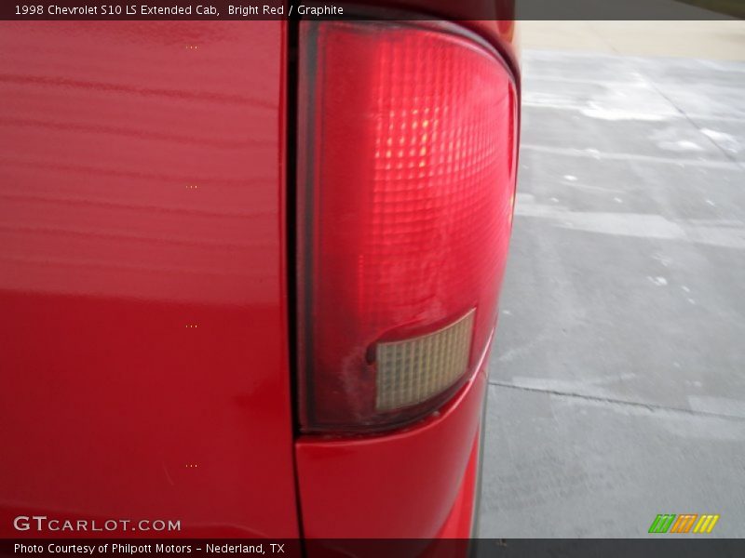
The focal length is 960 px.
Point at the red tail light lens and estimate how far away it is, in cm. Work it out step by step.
Position in the image: (398, 217)
Opposite edges: (381, 429), (412, 24)
Apparent span = √((412 − 381)² + (429 − 24)²) = 406 px
True span ≈ 39.0 cm
Distance = focal length × true span / apparent span = 960 × 39.0 / 406 = 92.2 cm
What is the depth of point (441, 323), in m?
0.975
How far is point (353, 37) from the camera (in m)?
0.851
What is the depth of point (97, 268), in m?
0.895
